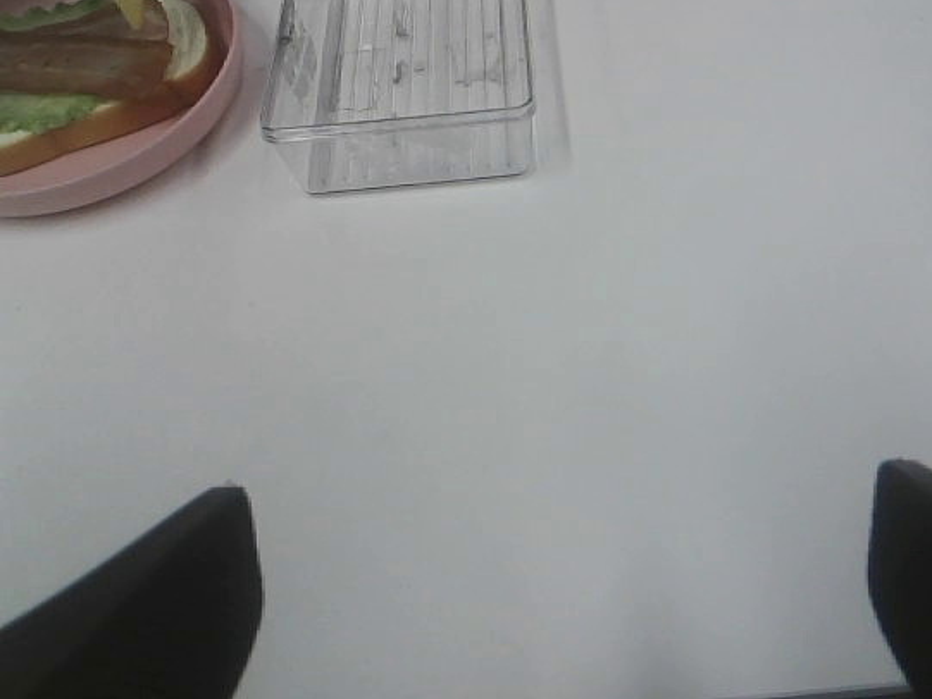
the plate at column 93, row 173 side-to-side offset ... Left by 22.0 cm
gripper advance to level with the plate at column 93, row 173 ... 33.0 cm
